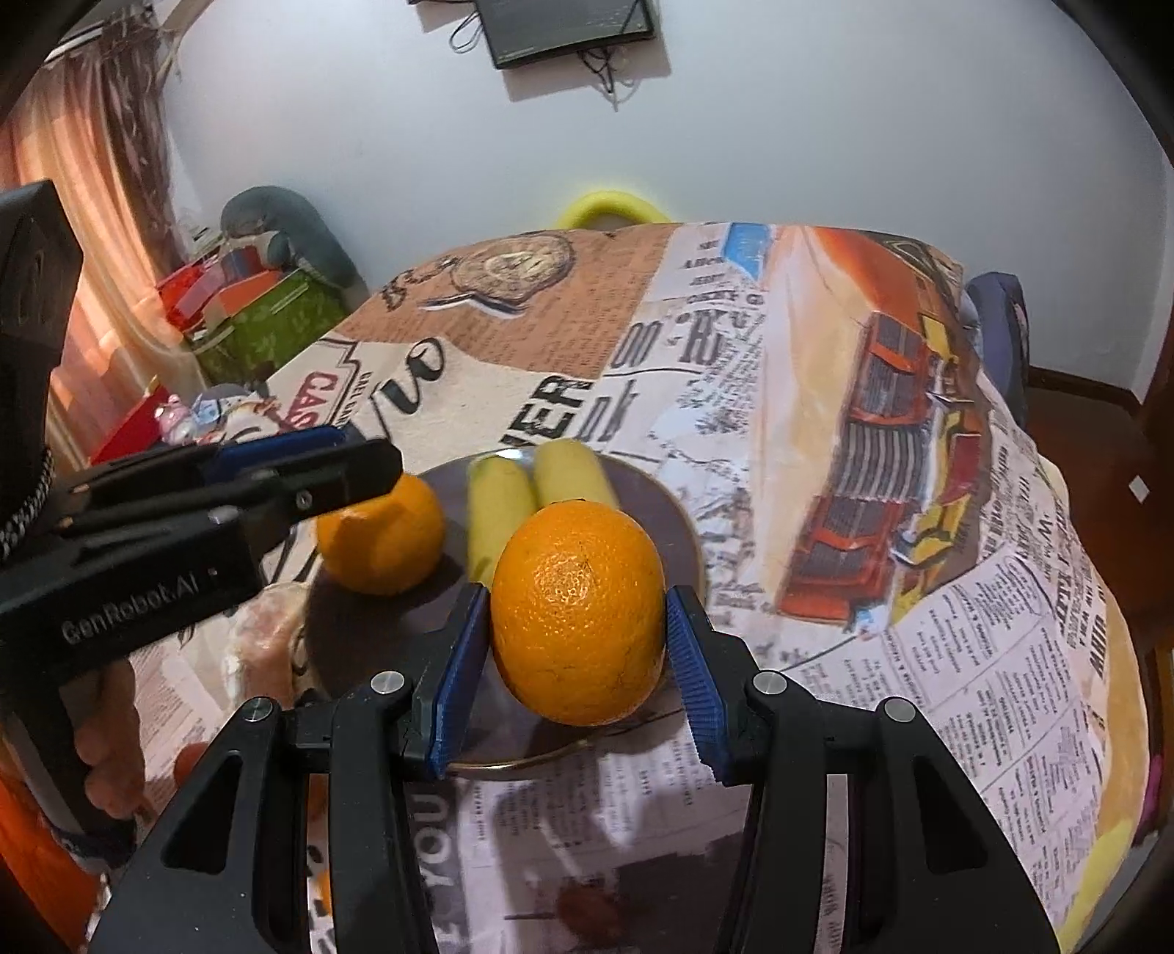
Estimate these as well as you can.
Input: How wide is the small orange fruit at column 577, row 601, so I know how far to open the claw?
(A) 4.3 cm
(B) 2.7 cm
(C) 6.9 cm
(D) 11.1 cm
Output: A
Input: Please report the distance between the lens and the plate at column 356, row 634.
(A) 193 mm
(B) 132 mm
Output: A
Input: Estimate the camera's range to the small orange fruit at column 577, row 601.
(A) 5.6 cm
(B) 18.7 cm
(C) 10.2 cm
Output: C
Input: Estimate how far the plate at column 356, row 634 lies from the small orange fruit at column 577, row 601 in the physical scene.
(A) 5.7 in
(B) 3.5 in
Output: A
